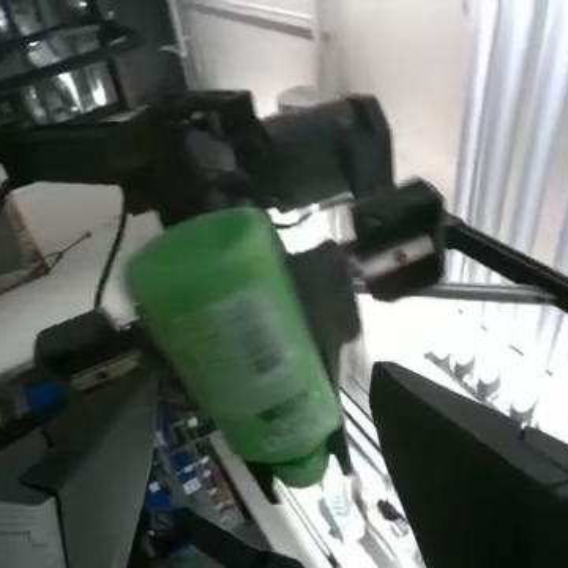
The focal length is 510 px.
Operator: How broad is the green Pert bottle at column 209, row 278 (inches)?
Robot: around 1.4 in
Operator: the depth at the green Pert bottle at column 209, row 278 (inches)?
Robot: around 4.4 in
